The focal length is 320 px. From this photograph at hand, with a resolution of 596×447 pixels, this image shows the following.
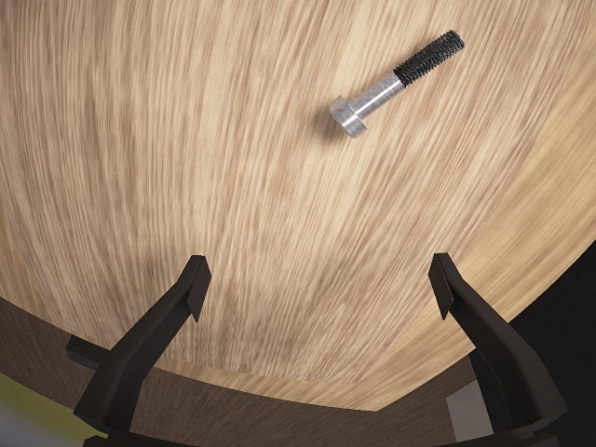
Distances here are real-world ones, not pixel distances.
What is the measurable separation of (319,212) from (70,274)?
200 millimetres

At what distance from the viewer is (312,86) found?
129 millimetres

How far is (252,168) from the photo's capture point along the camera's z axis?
6.04 inches

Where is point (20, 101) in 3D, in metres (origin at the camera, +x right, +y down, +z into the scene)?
(-0.159, -0.068, 0.123)

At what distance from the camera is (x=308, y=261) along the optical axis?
0.626 feet

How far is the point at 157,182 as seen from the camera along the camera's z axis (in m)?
0.158

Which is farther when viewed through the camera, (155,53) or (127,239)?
(127,239)

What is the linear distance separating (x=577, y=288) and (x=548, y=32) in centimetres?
48.8

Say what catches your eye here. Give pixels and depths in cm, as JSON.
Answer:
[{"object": "bolt", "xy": [392, 84], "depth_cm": 11.4}]

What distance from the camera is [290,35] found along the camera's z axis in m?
0.115

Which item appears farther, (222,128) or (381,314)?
(381,314)

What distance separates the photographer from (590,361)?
1.003 feet

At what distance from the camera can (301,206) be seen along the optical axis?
16.7 centimetres

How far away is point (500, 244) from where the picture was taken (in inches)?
7.25

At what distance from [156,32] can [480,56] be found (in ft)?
0.474

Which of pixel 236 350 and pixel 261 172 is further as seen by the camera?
pixel 236 350

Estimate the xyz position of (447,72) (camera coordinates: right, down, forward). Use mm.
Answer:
(67, -69, 121)
